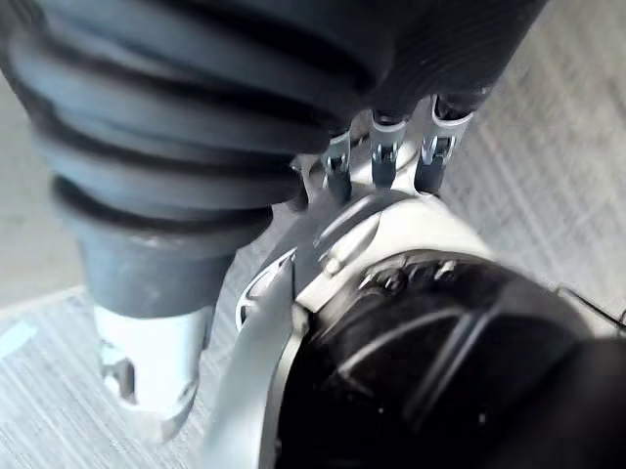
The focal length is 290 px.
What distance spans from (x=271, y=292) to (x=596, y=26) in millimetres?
810

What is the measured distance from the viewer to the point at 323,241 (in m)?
0.133

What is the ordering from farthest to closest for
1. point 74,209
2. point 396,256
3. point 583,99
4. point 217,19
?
point 583,99
point 396,256
point 74,209
point 217,19

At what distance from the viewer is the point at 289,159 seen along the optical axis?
0.247 ft

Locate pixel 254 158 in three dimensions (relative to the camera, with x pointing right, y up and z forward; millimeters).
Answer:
(-12, 20, 68)

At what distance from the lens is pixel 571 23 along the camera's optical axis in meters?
0.521

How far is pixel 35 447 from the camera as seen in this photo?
73.5 centimetres

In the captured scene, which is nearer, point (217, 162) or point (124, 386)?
point (217, 162)

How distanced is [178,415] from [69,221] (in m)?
0.115

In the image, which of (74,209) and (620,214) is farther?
(620,214)

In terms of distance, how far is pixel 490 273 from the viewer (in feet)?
0.306

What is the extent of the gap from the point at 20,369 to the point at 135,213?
0.948 meters

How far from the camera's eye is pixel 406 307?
3.56 inches

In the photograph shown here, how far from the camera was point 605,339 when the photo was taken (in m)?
0.068

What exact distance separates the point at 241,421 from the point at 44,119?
7.4 cm

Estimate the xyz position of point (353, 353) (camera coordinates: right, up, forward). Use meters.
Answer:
(0.015, -0.034, 0.093)

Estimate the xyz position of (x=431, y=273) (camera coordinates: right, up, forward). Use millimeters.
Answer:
(40, -8, 94)

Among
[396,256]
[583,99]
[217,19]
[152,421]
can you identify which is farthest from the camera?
[583,99]

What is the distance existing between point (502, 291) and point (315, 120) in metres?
0.072

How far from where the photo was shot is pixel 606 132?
1.818ft

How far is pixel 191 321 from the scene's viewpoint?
0.114 m

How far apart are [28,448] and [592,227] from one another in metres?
1.419
